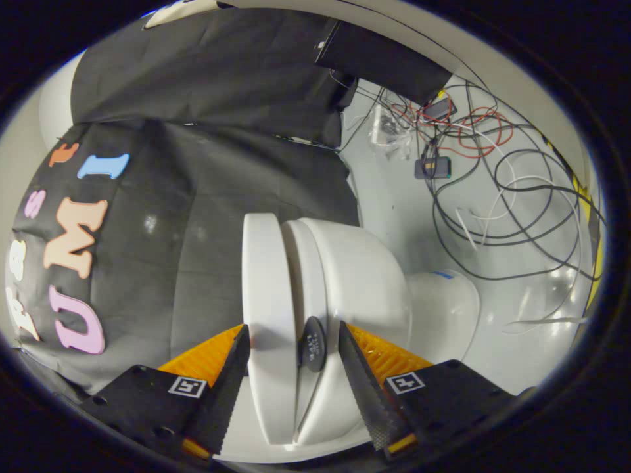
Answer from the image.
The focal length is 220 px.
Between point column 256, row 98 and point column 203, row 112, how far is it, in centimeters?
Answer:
26.2
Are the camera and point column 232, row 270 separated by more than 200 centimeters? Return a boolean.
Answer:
false
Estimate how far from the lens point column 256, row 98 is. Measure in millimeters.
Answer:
780
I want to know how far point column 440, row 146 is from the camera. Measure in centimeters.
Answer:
41.7
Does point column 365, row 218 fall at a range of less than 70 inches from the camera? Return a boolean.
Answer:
true
